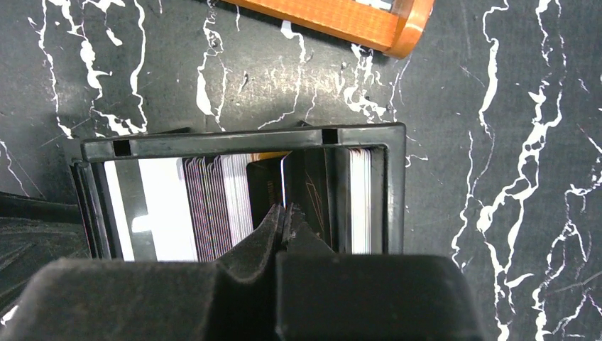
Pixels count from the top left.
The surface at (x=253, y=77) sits 20.2 cm from the camera.
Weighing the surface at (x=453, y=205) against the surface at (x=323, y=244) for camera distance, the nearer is the surface at (x=323, y=244).
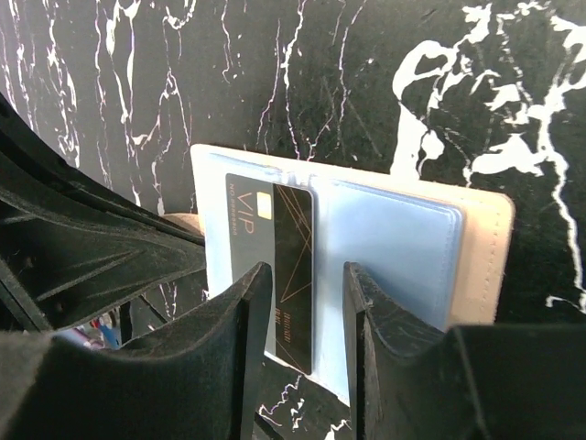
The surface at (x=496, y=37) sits 10.3 cm from the camera.
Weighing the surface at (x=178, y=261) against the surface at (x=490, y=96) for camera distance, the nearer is the surface at (x=490, y=96).
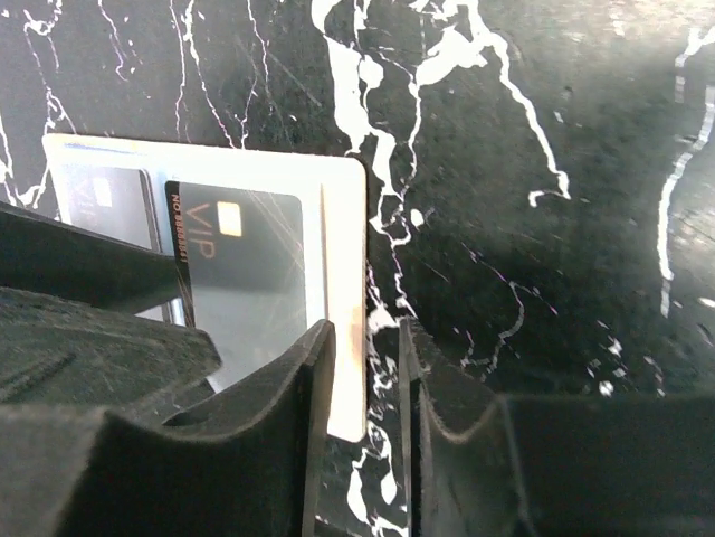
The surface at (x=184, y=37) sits 16.8 cm from the camera.
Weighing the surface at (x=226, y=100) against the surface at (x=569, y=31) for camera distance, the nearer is the surface at (x=569, y=31).
